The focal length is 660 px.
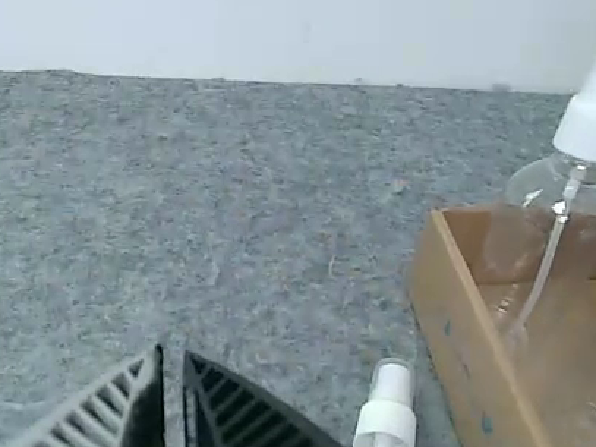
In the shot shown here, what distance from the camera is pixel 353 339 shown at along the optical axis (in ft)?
1.228

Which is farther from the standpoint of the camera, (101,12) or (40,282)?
(101,12)

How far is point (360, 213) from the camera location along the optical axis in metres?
0.449

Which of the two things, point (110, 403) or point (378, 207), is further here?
point (378, 207)

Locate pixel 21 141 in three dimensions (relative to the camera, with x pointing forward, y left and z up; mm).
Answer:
(453, 194, 58)

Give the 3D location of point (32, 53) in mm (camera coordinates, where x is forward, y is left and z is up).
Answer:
(549, 223, 143)

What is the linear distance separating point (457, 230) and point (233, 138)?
19.0cm

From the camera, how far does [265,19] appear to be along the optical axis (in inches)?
21.91

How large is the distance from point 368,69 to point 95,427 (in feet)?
1.718

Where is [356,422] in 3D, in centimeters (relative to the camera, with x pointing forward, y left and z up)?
(33.7, -3.0, -10.2)

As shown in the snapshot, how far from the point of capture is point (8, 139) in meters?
0.453

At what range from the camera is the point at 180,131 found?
18.83 inches

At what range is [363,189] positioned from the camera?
46.6 centimetres

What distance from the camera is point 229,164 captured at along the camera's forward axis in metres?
0.459

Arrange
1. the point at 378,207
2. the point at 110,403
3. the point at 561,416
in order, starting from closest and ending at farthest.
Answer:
the point at 110,403, the point at 561,416, the point at 378,207

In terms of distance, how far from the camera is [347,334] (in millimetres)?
376

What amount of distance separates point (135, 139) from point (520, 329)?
0.923 feet

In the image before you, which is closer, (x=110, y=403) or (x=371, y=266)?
(x=110, y=403)

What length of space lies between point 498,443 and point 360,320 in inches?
4.63

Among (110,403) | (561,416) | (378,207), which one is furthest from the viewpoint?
(378,207)

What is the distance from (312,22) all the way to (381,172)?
0.161 m

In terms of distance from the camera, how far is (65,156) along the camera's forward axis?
0.447m

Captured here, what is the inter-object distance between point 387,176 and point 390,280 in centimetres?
9.9
